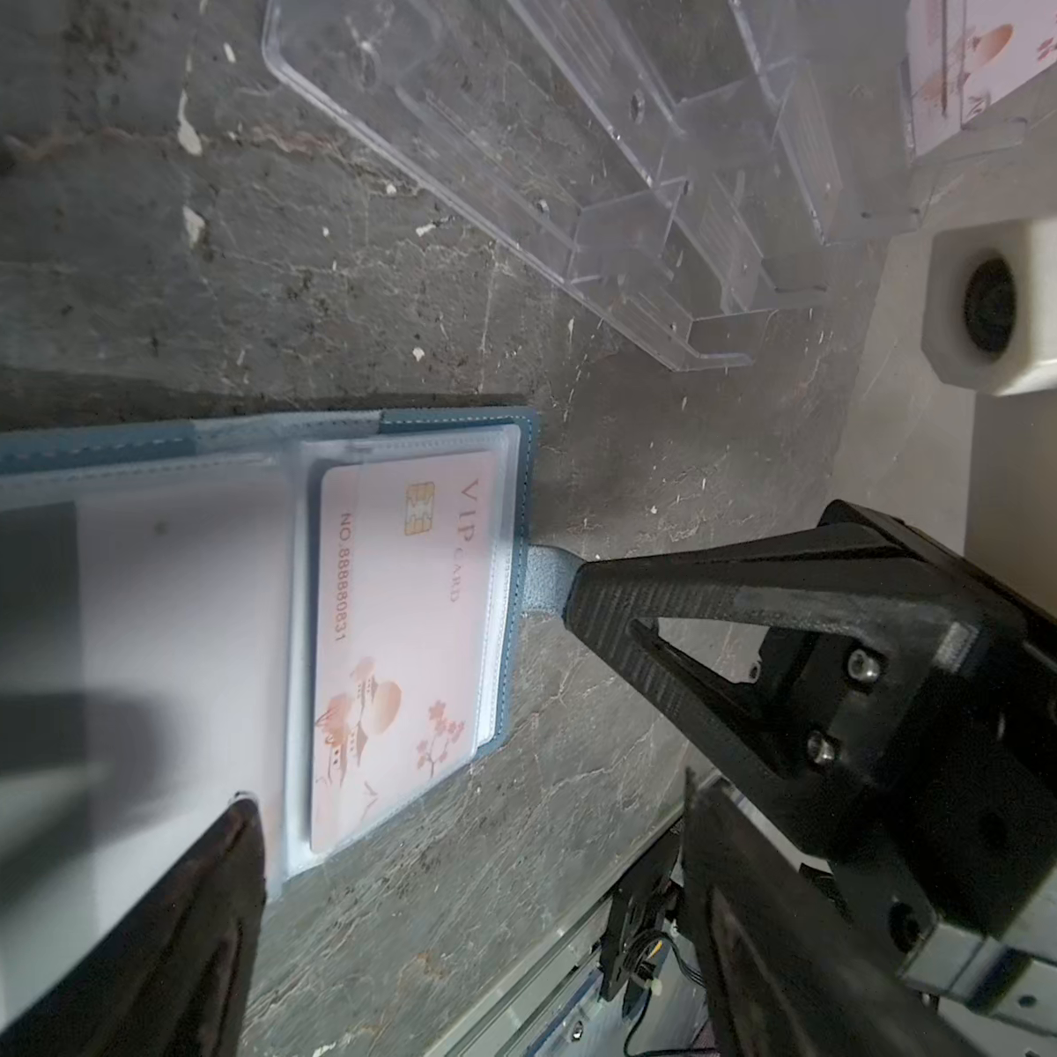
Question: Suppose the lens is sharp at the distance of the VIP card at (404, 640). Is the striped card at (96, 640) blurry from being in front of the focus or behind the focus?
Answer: in front of the focus

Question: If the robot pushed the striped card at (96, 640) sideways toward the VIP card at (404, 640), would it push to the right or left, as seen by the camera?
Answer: right

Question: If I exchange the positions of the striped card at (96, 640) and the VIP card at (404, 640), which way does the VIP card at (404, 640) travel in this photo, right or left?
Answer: left

